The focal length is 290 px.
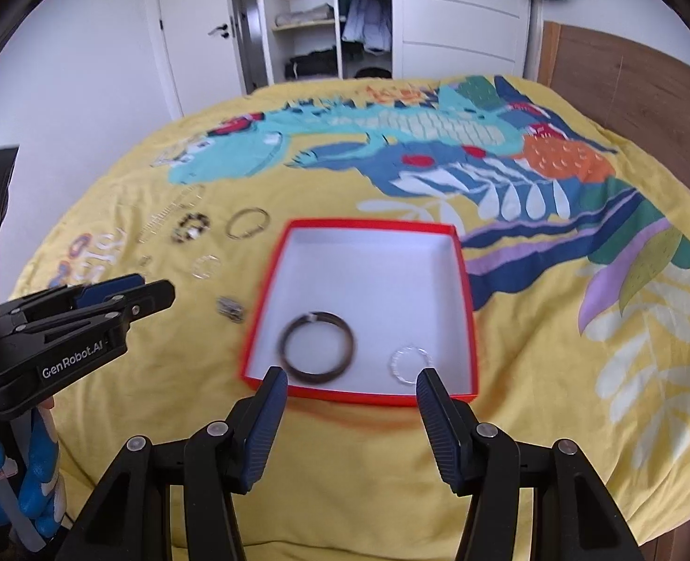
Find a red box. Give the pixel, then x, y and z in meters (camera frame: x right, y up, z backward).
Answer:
(467,308), at (0.118, -0.026, -0.260)

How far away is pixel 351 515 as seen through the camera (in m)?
0.171

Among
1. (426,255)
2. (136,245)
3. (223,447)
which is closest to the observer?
(223,447)

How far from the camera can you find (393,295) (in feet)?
1.028

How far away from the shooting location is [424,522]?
0.160m

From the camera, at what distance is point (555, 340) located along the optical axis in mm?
239

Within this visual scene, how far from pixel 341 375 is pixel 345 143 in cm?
49.0

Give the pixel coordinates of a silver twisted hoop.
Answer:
[411,365]

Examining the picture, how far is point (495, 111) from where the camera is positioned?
2.236 feet

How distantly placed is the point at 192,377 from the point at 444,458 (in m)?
0.277

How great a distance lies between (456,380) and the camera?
238 millimetres

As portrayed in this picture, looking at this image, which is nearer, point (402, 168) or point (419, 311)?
point (419, 311)

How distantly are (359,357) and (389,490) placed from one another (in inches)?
5.06

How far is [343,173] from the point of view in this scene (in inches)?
18.97

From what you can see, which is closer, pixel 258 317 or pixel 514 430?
pixel 514 430

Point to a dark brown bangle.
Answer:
[294,365]

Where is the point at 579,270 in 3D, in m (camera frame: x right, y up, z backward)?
(0.323, 0.020, -0.302)

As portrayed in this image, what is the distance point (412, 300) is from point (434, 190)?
218mm

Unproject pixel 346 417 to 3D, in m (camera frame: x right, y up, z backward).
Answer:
(0.001, -0.116, -0.225)

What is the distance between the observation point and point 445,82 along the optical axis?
36.37 inches
